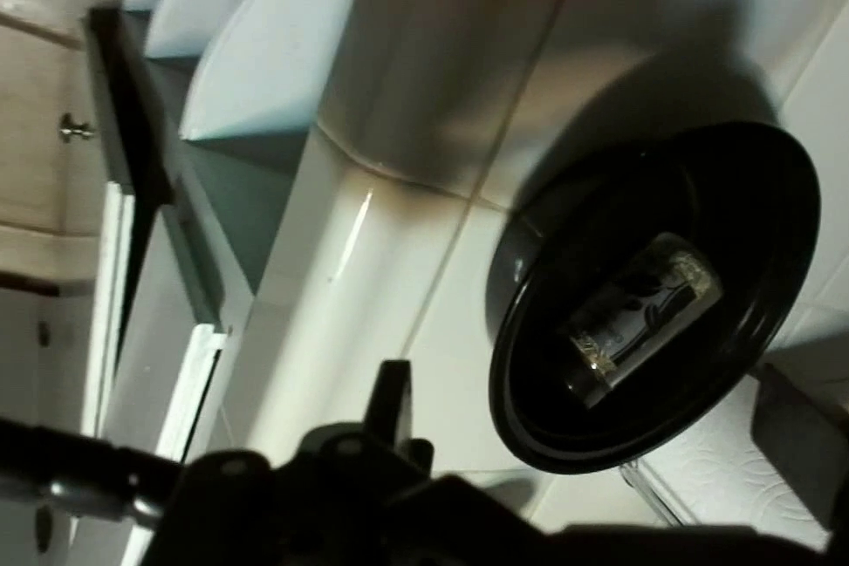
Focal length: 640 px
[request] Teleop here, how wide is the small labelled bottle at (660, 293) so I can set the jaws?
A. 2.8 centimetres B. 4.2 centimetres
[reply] B
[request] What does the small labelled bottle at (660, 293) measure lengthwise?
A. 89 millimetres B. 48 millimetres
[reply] A
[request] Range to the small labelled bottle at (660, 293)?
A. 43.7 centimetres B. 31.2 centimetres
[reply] B
